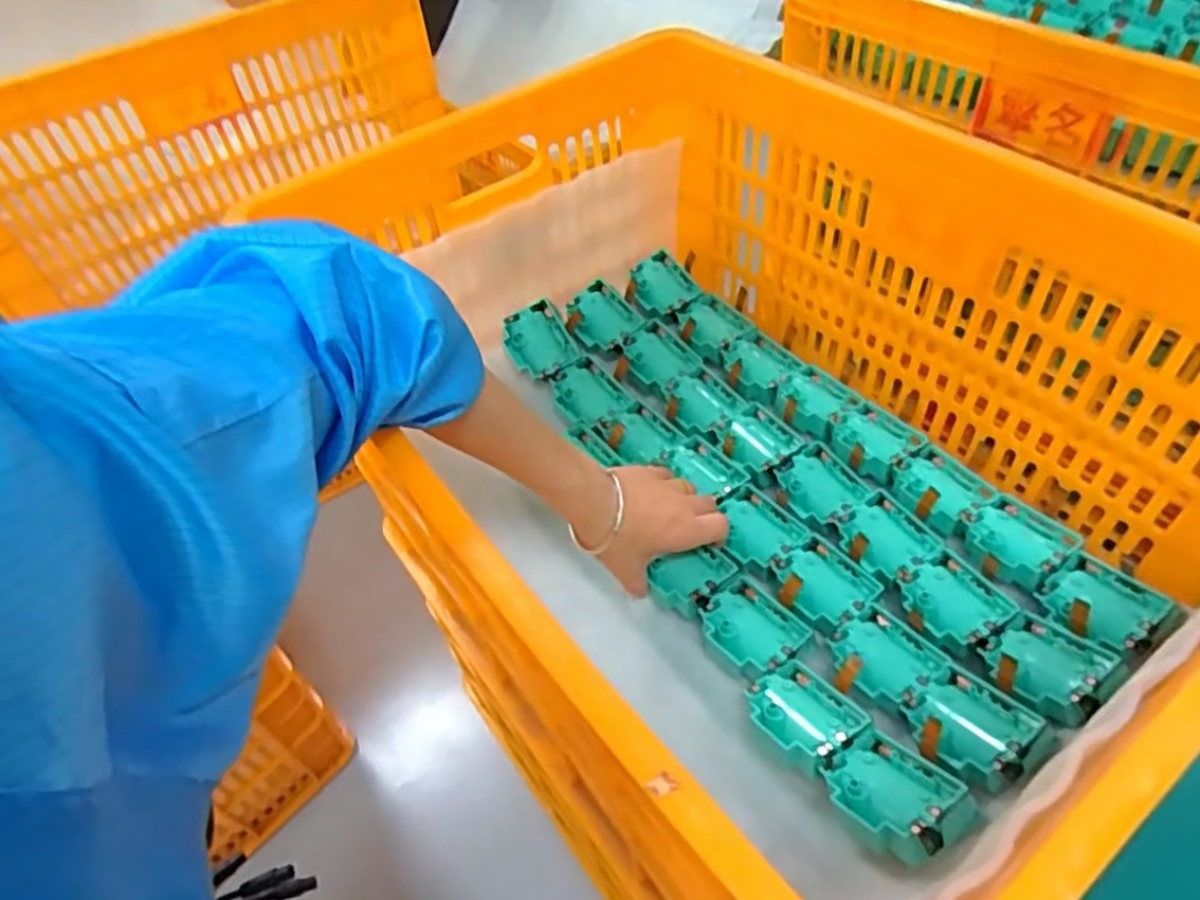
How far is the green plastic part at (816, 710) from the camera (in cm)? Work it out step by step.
Endpoints: (761, 676), (841, 748)
Real size ≈ 7.8 cm
Size in the image = √((841 - 761)² + (748 - 676)²) = 108 px
Focal length ≈ 780 px
Depth = focal length × real size / size in the image = 780 × 7.8 / 108 = 56.3 cm
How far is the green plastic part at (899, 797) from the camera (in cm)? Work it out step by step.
Endpoints: (828, 761), (958, 840)
Real size ≈ 9.9 cm
Size in the image = √((958 - 828)² + (840 - 761)²) = 152 px
Depth = focal length × real size / size in the image = 780 × 9.9 / 152 = 50.8 cm
